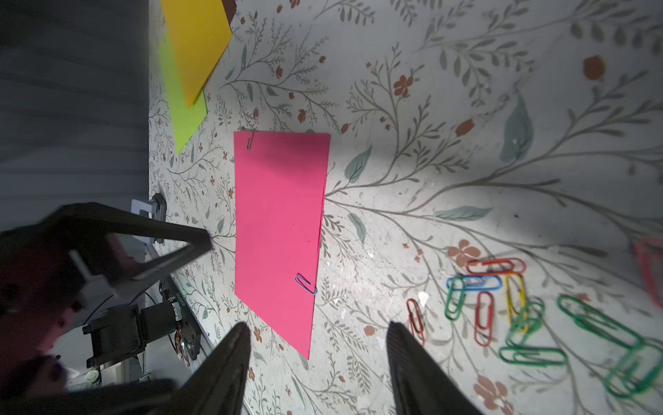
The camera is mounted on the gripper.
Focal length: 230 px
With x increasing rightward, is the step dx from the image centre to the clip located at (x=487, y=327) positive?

Yes.

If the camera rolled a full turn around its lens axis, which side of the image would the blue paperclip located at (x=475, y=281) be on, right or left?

Right.

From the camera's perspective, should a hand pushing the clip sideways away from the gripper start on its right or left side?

Left.

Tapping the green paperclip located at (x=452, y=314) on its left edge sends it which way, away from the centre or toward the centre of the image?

Away from the centre.

